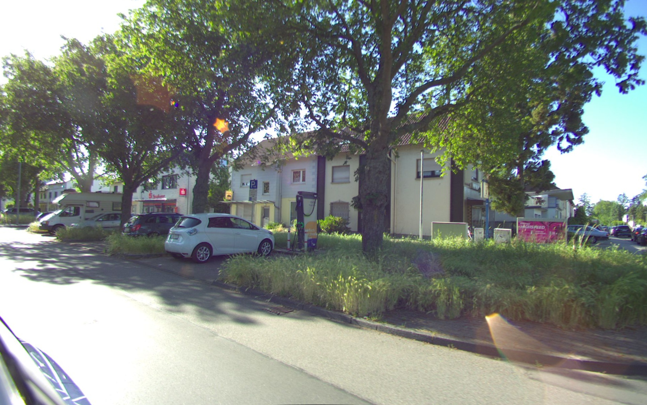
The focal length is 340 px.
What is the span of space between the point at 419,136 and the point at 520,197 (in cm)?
859

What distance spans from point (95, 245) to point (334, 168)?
58.4 feet

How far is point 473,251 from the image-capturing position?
973 cm

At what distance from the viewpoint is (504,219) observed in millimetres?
28600

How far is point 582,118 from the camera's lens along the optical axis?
52.9ft

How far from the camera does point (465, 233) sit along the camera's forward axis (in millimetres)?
13941

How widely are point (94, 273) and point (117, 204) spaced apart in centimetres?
1803

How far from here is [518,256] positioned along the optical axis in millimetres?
9182

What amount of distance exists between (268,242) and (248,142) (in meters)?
4.32

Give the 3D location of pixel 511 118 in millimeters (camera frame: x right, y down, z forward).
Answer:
(6155, -2561, 10719)

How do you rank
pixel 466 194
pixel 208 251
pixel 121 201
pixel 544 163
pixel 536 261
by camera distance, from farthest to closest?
pixel 121 201 → pixel 466 194 → pixel 544 163 → pixel 208 251 → pixel 536 261

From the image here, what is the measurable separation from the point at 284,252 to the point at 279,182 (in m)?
18.9

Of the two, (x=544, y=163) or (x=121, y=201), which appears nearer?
(x=544, y=163)

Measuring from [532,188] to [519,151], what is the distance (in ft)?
32.5

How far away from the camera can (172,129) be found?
580 inches

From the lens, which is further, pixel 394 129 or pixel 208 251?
pixel 208 251

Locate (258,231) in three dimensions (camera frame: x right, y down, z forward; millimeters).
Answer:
(-2208, 1078, 12366)

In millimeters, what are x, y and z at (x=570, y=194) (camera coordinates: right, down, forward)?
(25870, -692, 34468)

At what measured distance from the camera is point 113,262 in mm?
10537

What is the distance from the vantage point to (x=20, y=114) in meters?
15.4

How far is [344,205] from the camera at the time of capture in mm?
27287

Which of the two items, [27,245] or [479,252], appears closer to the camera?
[479,252]

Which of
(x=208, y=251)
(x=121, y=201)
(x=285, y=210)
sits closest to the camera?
(x=208, y=251)
